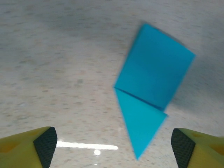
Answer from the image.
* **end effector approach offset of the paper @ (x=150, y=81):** 11.6 cm
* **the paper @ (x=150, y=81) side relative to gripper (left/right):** right
